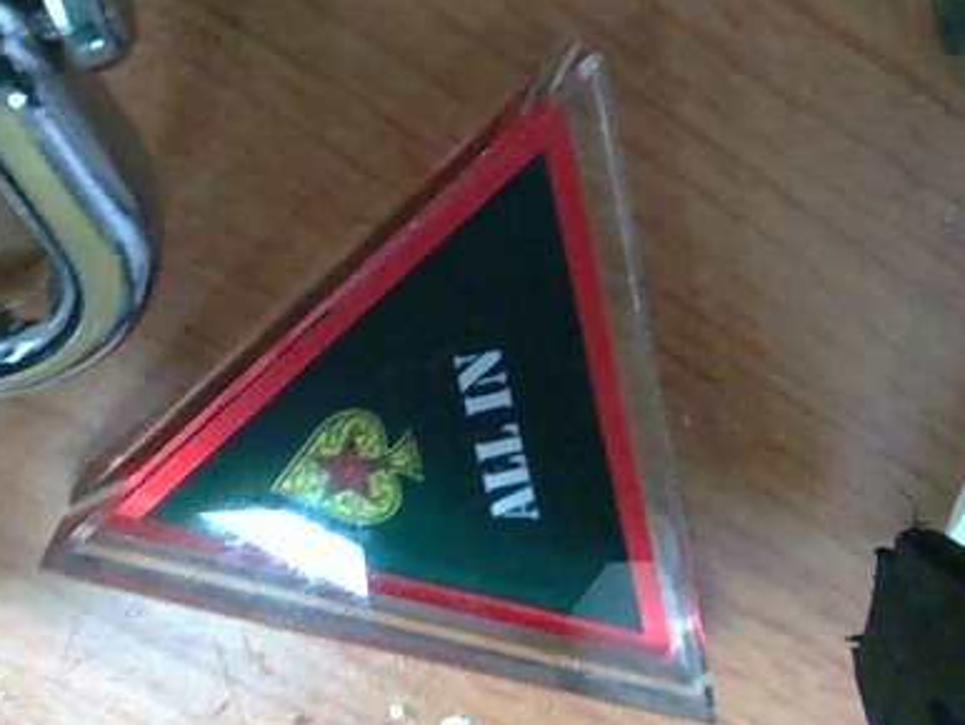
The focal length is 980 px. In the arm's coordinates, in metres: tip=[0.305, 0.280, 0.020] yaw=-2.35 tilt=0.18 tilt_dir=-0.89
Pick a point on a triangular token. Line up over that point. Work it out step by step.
Triangular token: pixel (426, 466)
Going straight down, the gripper lands at: (396, 557)
Offset right in the picture ≈ 0.003 m
Offset up in the picture ≈ 0.010 m
Picture right, in the arm's axes = (cos(yaw), sin(yaw)) = (cos(-2.35), sin(-2.35)) = (-0.703, -0.711)
Picture up, in the arm's axes = (-sin(yaw), cos(yaw)) = (0.711, -0.703)
Move = offset right * picture right + offset up * picture up = 0.003 * (-0.703, -0.711) + 0.010 * (0.711, -0.703) = (0.005, -0.009) m
Target = tip + move = (0.305, 0.280) + (0.005, -0.009) = (0.310, 0.271) m
Distance to move = sqrt(0.005^2 + (-0.009)^2) = 0.010 m
Already lined up (within 0.02 m)? 0.010 < 0.02, so yes
